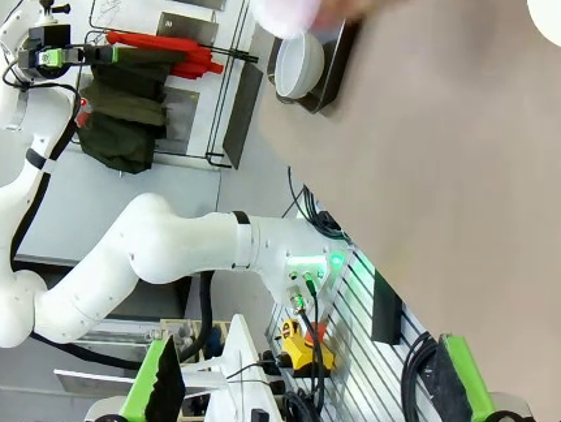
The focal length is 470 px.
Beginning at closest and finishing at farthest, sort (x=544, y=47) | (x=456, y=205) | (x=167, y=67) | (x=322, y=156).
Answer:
(x=544, y=47), (x=456, y=205), (x=322, y=156), (x=167, y=67)

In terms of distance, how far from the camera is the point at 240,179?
4.014 meters

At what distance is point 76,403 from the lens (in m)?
3.225

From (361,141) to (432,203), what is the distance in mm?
170

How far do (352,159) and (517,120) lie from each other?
0.278 m

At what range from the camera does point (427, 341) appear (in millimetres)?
628

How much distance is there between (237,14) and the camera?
3.681 metres

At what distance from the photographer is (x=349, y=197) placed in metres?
0.616

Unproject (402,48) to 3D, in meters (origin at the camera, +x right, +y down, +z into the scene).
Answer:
(0.147, -0.196, 0.534)

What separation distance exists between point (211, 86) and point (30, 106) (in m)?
3.153

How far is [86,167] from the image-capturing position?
150.12 inches

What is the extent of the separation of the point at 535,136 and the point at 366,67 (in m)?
0.309

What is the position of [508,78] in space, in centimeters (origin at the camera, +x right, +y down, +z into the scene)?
(20.3, -11.8, 37.7)

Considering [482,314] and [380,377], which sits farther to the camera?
[380,377]

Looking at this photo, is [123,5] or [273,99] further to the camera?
[123,5]

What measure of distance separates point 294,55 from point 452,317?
46.3 centimetres

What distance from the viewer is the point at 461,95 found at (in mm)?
434

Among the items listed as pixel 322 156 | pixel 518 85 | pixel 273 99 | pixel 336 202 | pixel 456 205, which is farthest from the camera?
pixel 273 99

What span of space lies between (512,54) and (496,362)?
0.272 metres

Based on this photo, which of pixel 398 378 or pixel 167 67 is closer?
pixel 398 378

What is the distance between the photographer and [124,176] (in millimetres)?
3925

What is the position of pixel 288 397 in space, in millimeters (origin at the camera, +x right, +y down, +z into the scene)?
(14, 378, 906)

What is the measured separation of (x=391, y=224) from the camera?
1.726ft
